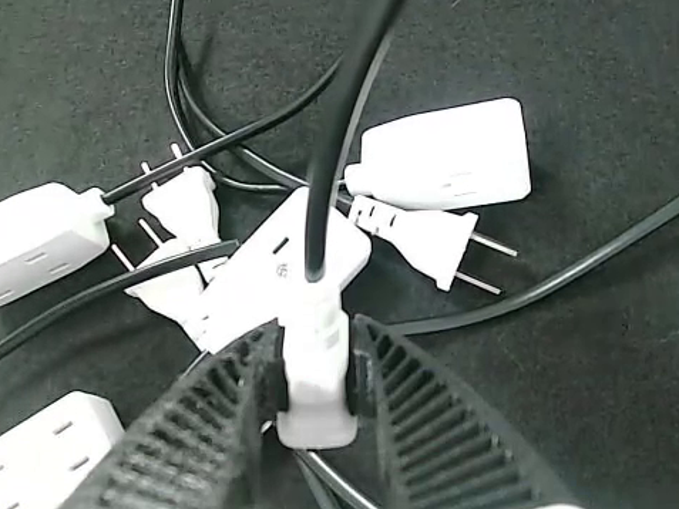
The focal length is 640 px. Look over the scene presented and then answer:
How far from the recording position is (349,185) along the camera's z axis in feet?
0.654

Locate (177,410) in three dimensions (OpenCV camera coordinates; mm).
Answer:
(-25, 24, 103)

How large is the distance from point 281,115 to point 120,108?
7.1 cm

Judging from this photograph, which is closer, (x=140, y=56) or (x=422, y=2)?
(x=422, y=2)

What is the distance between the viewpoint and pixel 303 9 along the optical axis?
253 mm

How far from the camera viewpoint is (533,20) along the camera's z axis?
0.225 m

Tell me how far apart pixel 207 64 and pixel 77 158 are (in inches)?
2.41

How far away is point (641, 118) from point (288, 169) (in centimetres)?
11.6

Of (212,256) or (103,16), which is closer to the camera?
(212,256)

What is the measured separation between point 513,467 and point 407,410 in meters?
0.021

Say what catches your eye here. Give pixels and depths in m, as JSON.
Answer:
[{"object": "held plug", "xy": [312, 405], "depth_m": 0.127}]

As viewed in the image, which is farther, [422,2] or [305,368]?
[422,2]

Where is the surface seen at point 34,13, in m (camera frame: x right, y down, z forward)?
(-0.133, -0.106, 0.289)

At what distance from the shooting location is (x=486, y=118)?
0.609 ft

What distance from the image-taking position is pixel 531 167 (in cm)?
20.4

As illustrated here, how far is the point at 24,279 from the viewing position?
0.216 m

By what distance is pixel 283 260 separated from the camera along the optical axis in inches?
7.38

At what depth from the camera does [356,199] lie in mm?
197
